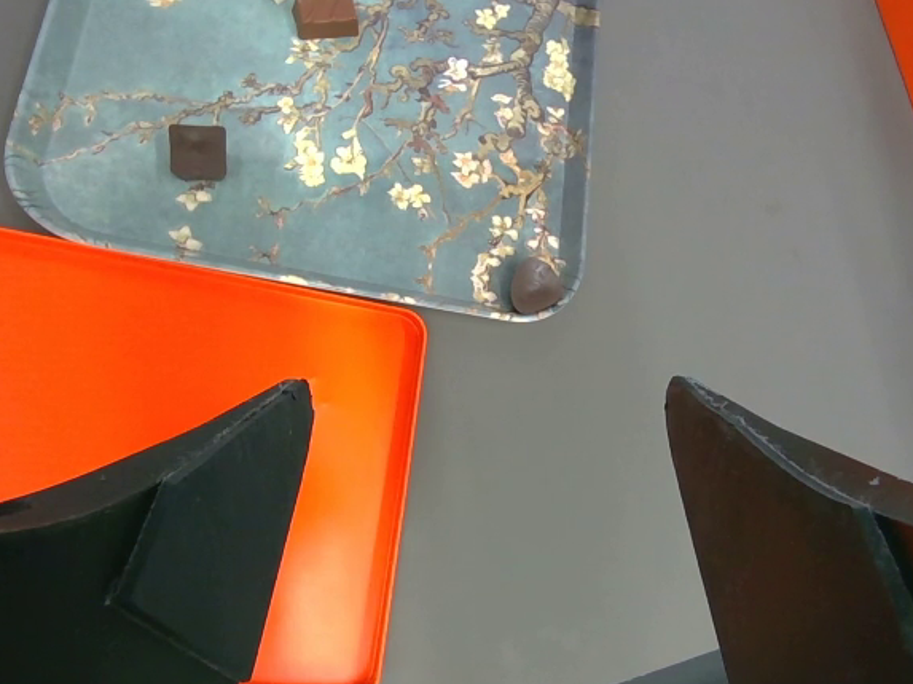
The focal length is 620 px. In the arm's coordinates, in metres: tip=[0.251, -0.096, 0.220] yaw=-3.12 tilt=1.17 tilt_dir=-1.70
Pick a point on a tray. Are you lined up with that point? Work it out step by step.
Tray: pixel (472, 53)
Going straight down, the gripper lands at: (365, 444)
Error right in the picture: about 0.053 m
Error up in the picture: about 0.247 m
Picture right, in the arm's axes = (cos(yaw), sin(yaw)) = (cos(-3.12), sin(-3.12)) = (-1.000, -0.022)
Picture up, in the arm's axes = (-sin(yaw), cos(yaw)) = (0.022, -1.000)
Move = error right * picture right + error up * picture up = 0.053 * (-1.000, -0.022) + 0.247 * (0.022, -1.000) = (-0.048, -0.248) m
Goal = tip + move = (0.251, -0.096) + (-0.048, -0.248) = (0.203, -0.344) m
Distance to move = sqrt((-0.048)^2 + (-0.248)^2) = 0.253 m
Lined up (within 0.02 m)? 0.253 >= 0.02, so no
